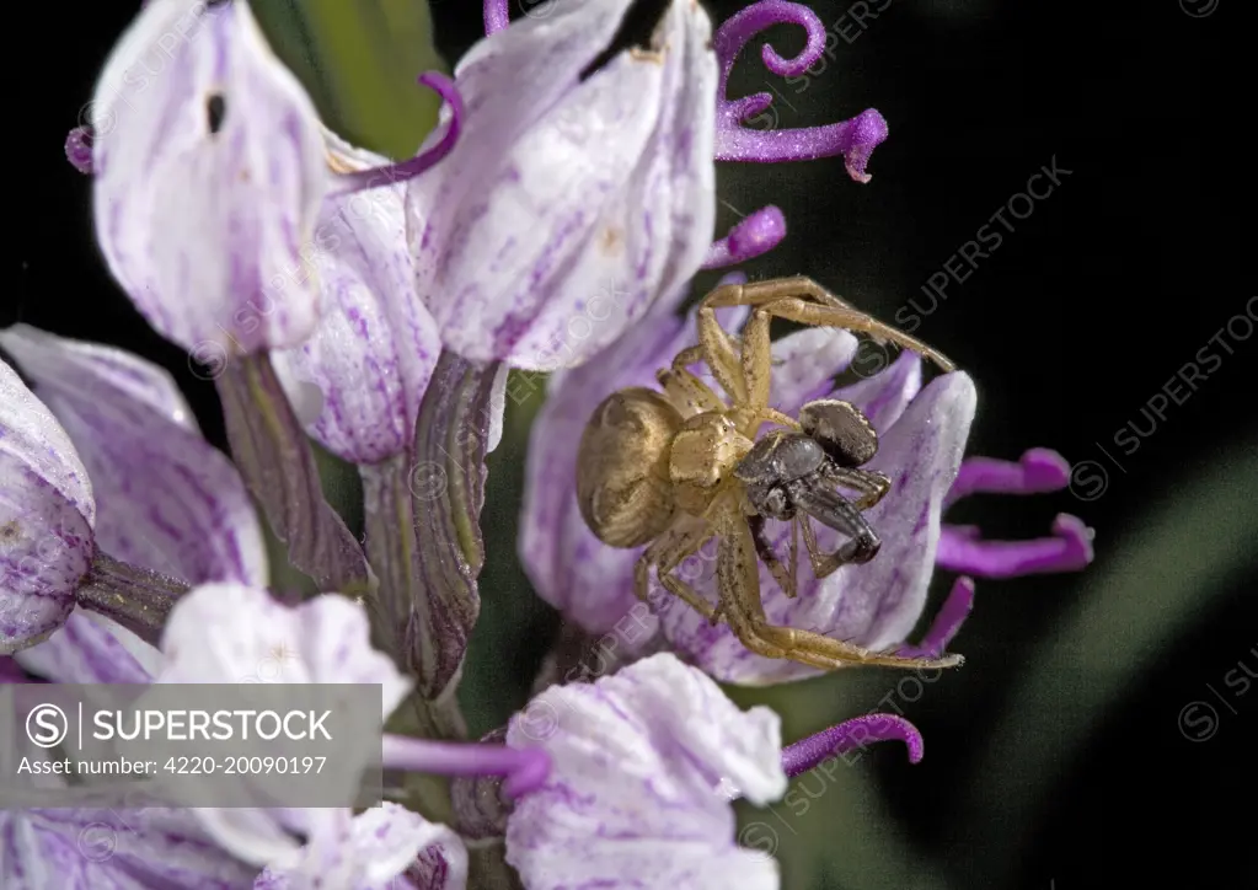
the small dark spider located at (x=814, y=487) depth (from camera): 6.7 cm.
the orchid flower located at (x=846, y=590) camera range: 6.8 cm.
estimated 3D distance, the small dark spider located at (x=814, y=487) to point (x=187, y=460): 1.9 cm.
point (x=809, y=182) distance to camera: 7.8 cm.
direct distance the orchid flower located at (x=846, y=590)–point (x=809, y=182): 1.7 cm.
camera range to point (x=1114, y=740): 7.8 cm.
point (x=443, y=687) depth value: 6.6 cm.
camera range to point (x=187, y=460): 6.9 cm.
